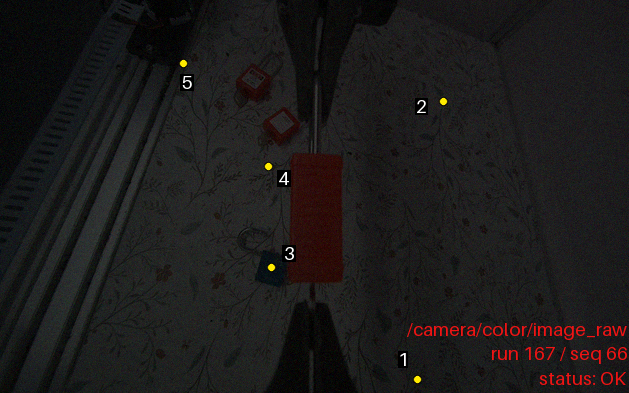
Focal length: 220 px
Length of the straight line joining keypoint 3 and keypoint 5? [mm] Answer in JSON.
{"answer_mm": 334}
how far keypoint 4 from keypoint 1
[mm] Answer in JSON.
{"answer_mm": 354}
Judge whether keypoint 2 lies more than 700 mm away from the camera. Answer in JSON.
{"answer": false}
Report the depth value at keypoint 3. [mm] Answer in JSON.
{"answer_mm": 287}
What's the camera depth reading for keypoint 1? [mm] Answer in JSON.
{"answer_mm": 304}
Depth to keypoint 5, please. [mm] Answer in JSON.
{"answer_mm": 358}
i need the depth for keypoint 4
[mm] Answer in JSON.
{"answer_mm": 342}
